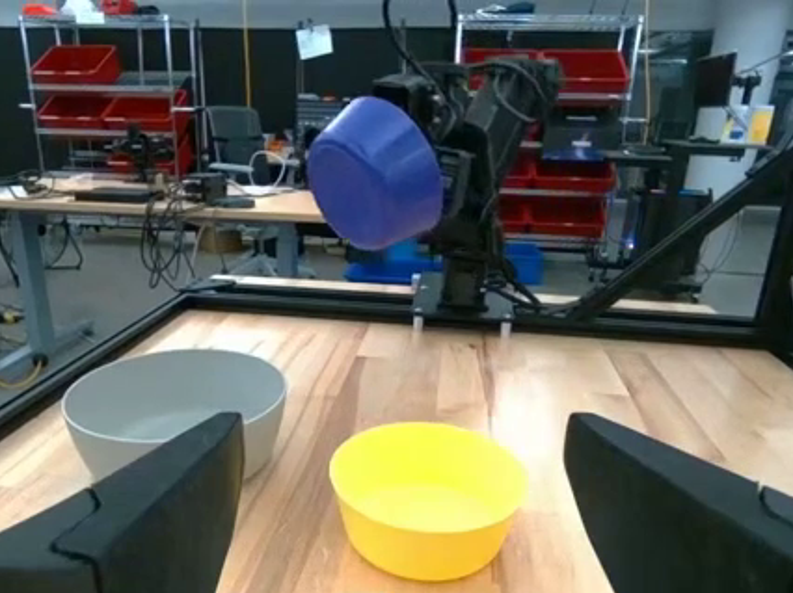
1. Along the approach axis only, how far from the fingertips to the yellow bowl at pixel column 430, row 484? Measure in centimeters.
26 centimeters from the fingertips.
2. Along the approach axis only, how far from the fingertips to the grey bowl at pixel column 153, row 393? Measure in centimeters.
35 centimeters from the fingertips.
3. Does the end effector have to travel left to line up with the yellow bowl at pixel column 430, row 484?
no
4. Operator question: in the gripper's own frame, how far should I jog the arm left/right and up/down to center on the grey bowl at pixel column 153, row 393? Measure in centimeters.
To center the grey bowl at pixel column 153, row 393 on the tool axis, the gripper moves 17 centimeters to the left and 15 centimeters down.
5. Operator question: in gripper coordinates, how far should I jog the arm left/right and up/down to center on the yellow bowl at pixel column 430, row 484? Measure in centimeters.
Go 4 centimeters to the right and 18 centimeters down.
